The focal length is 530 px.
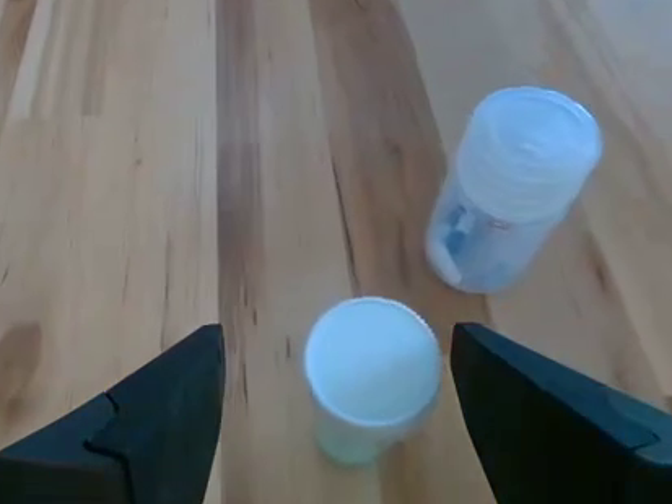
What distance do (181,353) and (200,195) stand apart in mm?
113

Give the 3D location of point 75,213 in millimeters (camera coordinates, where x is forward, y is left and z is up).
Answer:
(184, 94, 14)

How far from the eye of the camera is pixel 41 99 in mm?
213

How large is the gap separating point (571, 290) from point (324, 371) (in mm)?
110

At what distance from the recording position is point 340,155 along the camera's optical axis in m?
0.202

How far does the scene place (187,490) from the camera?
7.8 centimetres

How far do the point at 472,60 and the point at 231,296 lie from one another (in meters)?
0.148

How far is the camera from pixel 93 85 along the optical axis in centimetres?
21.8

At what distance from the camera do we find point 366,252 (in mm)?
181

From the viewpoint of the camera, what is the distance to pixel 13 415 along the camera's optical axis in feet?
0.484

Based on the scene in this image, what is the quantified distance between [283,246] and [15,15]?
7.27 inches

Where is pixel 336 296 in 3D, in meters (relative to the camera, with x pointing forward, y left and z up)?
(0.172, 0.000, -0.015)

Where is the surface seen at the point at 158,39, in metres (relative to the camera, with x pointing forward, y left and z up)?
(0.234, 0.081, 0.096)

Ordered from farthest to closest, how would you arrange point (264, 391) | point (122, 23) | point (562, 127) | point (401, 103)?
point (122, 23)
point (401, 103)
point (264, 391)
point (562, 127)

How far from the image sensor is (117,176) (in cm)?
19.4

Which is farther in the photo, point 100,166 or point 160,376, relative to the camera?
point 100,166

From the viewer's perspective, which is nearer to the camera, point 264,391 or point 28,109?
point 264,391

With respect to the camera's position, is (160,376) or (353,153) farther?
(353,153)

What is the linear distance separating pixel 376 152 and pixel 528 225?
78 mm

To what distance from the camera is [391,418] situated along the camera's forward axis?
99 mm

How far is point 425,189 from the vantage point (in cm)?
19.6

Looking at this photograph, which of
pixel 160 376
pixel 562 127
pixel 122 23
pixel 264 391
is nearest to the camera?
pixel 160 376

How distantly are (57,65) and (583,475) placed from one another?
0.245 m
